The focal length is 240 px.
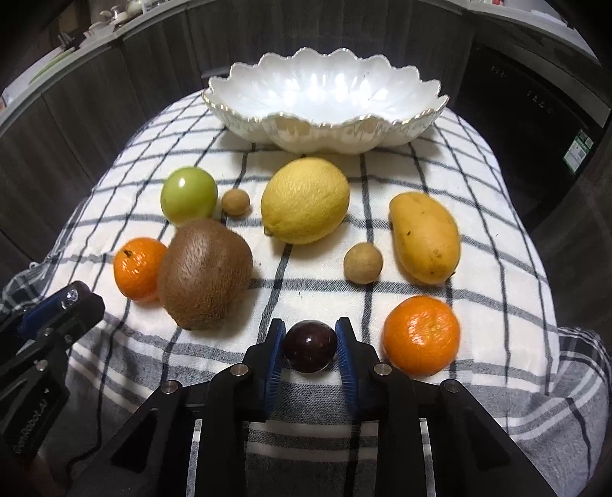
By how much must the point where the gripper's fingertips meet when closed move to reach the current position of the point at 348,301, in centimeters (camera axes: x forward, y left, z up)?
(2.1, -2.4, 1.2)

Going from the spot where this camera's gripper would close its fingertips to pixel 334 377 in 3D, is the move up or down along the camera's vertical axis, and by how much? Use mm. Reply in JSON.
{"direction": "down", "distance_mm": 29}

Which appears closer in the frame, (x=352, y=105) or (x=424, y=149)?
(x=424, y=149)

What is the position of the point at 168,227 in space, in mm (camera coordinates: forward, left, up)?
(183, 126, 33)

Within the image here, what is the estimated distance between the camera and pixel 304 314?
0.145 metres

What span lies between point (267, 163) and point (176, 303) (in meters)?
0.165

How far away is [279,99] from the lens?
283mm

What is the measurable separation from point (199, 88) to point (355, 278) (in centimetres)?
104.0

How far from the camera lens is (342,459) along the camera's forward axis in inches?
3.95

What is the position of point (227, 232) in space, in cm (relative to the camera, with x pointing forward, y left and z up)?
(12.5, 4.5, 1.8)

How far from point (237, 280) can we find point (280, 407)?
76 millimetres

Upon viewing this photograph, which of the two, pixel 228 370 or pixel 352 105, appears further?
pixel 352 105

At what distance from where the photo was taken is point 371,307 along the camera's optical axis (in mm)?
148

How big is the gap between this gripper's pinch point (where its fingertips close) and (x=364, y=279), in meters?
0.045

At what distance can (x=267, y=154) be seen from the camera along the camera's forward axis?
0.225 m

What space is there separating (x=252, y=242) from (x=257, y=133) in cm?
9.8

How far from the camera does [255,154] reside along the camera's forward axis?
226mm

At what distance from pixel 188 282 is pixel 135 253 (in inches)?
2.29

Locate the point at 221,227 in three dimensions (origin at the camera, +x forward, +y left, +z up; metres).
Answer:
(0.125, 0.049, 0.020)

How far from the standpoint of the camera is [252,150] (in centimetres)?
23.0

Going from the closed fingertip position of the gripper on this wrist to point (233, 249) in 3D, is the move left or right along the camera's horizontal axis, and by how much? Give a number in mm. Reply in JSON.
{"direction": "left", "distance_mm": 42}

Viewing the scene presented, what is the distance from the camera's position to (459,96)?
566 millimetres

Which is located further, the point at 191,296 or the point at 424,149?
the point at 424,149

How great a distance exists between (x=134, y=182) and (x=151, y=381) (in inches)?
9.14

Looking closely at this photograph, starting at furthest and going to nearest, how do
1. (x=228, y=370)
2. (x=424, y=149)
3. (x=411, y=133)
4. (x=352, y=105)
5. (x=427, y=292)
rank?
(x=352, y=105)
(x=424, y=149)
(x=411, y=133)
(x=427, y=292)
(x=228, y=370)

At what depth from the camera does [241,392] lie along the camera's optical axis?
68 millimetres

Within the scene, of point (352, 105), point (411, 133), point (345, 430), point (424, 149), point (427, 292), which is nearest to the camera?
point (345, 430)
